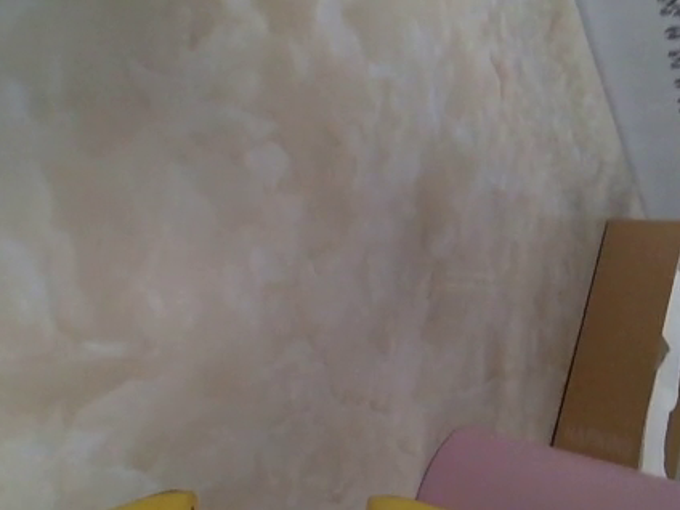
### What distance separates the surface at <10, 342> from the camera?
roughly 0.147 m

### Pick the farther one: the surface at <84, 209> or the surface at <422, 164>.
the surface at <422, 164>

### Who's farther from the camera here, the surface at <161, 396> or the surface at <409, 149>?
the surface at <409, 149>

